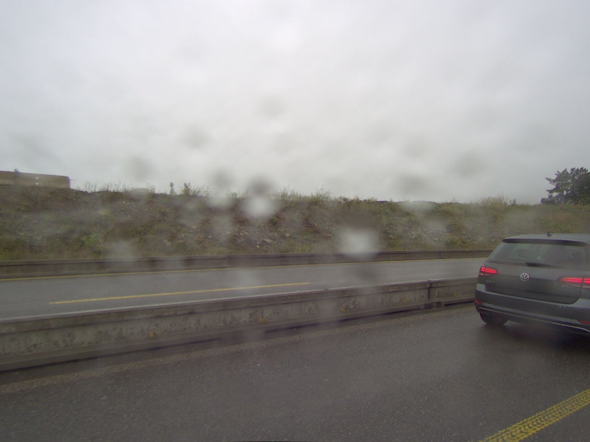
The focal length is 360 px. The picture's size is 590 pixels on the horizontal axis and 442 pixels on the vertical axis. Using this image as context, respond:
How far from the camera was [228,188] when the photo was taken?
24940 millimetres

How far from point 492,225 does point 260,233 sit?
26.5 metres

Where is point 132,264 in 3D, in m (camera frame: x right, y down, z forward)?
(-5.07, 1.32, 11.08)

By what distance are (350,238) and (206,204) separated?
10176 millimetres

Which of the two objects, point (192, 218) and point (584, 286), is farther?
point (192, 218)

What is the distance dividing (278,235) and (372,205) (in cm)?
1110

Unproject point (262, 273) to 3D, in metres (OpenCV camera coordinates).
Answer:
(-0.97, 1.51, 10.76)

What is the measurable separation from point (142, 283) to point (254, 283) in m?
2.69

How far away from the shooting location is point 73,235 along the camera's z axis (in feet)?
54.6

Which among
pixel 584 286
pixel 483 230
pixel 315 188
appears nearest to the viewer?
pixel 584 286

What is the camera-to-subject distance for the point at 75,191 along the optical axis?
775 inches

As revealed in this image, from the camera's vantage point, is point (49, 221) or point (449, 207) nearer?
point (49, 221)

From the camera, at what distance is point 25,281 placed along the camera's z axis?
9.26 metres

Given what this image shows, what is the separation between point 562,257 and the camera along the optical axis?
4.39m

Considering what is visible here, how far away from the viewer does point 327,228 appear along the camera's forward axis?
2604 cm

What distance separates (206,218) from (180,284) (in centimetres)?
1354

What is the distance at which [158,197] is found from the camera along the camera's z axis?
21.9 meters

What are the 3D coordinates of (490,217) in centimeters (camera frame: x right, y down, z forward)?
(2048, -37, 3947)

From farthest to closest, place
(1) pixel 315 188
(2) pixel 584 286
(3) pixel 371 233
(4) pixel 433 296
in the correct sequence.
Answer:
1. (1) pixel 315 188
2. (3) pixel 371 233
3. (4) pixel 433 296
4. (2) pixel 584 286

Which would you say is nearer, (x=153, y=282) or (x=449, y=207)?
(x=153, y=282)

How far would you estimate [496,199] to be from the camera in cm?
4367

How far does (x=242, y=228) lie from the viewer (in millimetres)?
22001

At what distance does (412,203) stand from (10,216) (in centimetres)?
3142
